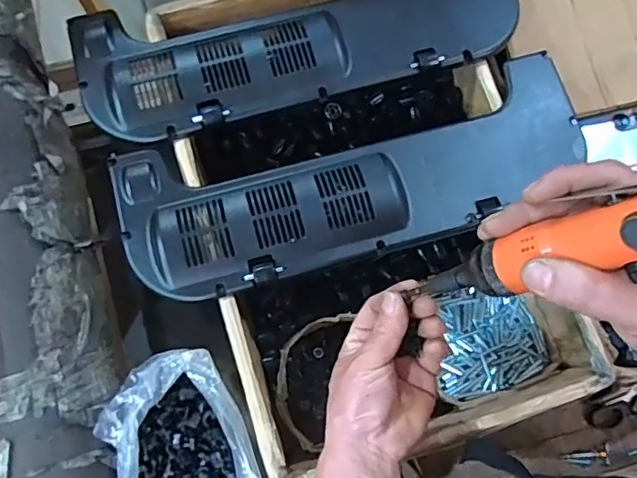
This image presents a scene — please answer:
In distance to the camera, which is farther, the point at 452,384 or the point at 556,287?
the point at 452,384

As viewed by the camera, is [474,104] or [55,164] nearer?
[55,164]

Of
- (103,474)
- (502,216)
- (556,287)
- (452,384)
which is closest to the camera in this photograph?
(556,287)

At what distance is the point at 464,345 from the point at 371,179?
24.4 cm

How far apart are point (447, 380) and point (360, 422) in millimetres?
242

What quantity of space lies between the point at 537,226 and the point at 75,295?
16.99 inches

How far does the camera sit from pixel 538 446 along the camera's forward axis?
0.745m

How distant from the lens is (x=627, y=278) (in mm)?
319

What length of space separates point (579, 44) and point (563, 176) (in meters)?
0.442

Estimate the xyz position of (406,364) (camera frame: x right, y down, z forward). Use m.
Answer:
(0.076, 0.108, 0.491)

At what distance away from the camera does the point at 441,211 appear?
569 mm

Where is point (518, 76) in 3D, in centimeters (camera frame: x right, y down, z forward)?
(21.4, -17.4, 60.8)

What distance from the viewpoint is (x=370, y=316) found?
495 mm

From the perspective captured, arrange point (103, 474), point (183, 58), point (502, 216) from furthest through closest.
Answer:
1. point (183, 58)
2. point (103, 474)
3. point (502, 216)

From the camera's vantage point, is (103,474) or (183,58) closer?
(103,474)

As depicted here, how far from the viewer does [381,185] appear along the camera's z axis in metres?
0.564

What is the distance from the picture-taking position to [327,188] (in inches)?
22.15

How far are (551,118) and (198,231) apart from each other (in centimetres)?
38.1

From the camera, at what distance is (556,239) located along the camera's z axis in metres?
0.337

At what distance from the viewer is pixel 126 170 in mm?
573

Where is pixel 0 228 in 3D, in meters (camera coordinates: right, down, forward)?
(-0.310, -0.010, 0.553)

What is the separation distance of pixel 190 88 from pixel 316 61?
133mm

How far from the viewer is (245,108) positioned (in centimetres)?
58.4
